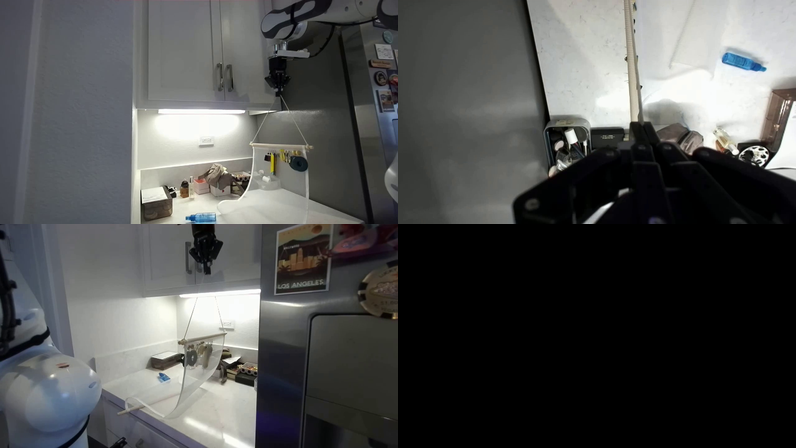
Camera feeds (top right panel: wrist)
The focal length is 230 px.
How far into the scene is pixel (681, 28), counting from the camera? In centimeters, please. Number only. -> 62
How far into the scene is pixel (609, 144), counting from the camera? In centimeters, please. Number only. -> 77
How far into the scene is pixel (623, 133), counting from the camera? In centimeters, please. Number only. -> 77
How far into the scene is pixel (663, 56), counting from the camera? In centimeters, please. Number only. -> 66
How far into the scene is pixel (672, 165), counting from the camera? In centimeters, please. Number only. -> 11
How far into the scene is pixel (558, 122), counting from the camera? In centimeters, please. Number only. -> 76
